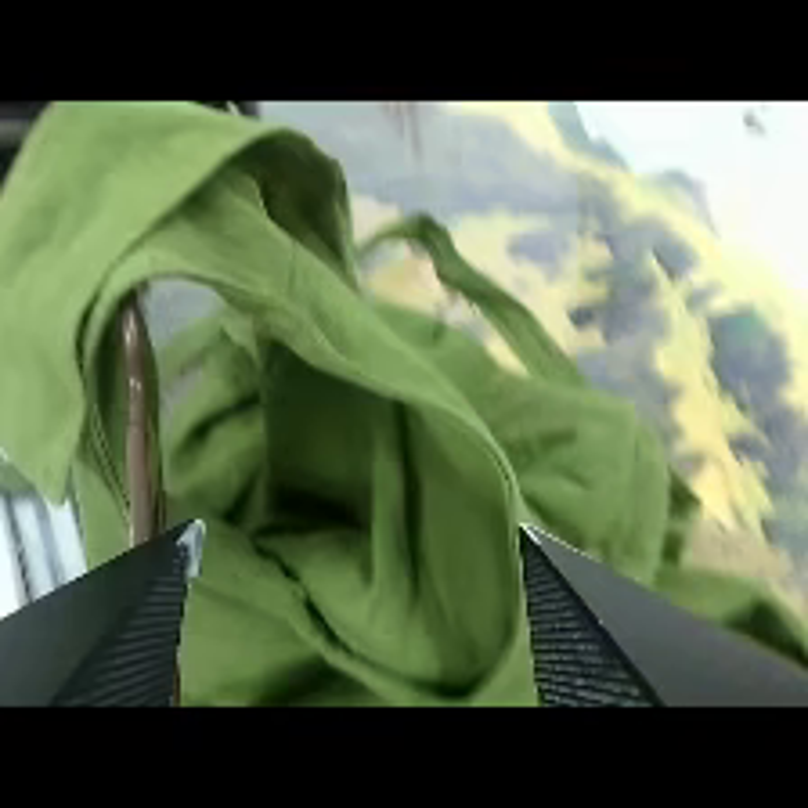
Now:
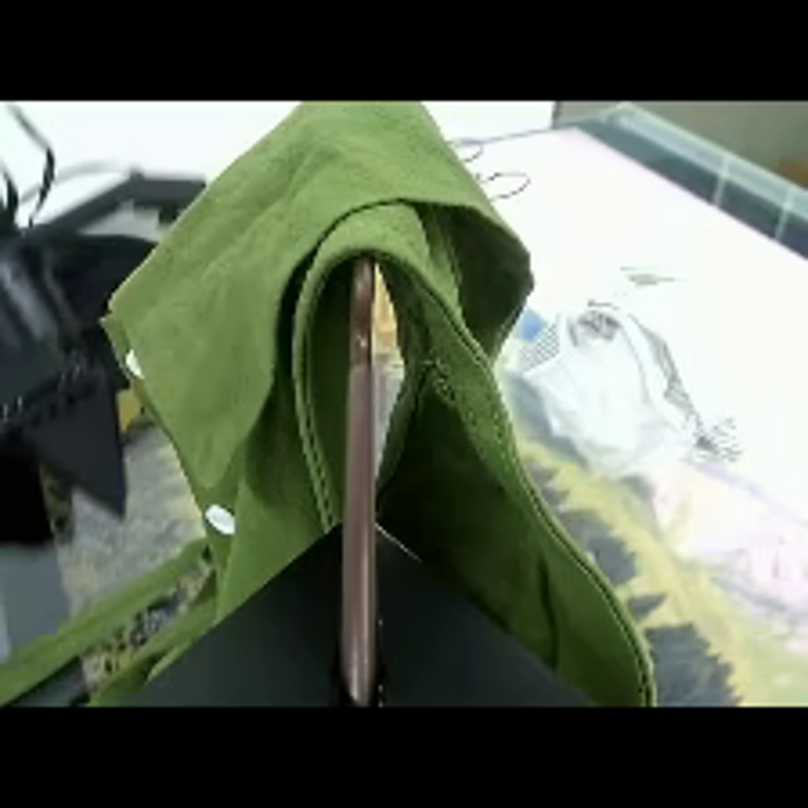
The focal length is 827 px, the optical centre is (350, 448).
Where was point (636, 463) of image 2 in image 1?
[679, 157]
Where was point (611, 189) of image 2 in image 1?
out of view
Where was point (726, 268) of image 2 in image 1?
out of view
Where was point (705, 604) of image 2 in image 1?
[748, 290]
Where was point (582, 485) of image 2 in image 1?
[621, 189]
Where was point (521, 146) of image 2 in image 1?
out of view
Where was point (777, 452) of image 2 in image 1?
out of view
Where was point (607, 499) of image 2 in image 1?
[648, 200]
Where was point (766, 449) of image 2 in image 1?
out of view
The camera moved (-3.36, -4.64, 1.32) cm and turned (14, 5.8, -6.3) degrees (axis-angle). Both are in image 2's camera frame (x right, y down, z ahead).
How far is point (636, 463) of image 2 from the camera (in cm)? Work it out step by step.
Same point in image 1: (679, 157)
Lens distortion: small
Corrected for the turn = (679, 157) rotated by (-14, -5.8, 6.3) degrees = (589, 406)
Shift in y = 406 − 463 = -57 px
Pixels from centre = 406 − 448 = -42 px
Depth = (focal length × move down − pixels from centre × move ahead) / shift = (827 × (-4.64) − (-42) × 1.32) / (-57) = (-3837.28 − (-55.44)) / (-57) = -3781.84 / (-57) = 66.3 cm
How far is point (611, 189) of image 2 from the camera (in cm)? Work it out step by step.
Same point in image 1: out of view, so can't triangulate
Depth ≈ 106.3 cm
